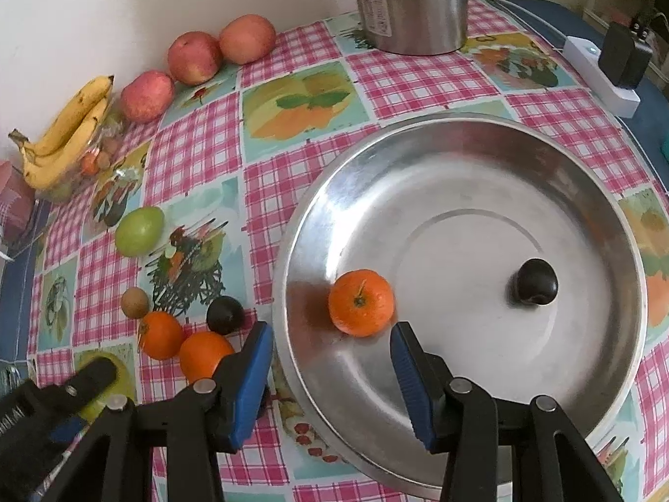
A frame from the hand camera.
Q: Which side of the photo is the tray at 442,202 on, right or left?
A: right
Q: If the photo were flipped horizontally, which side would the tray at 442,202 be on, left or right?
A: left
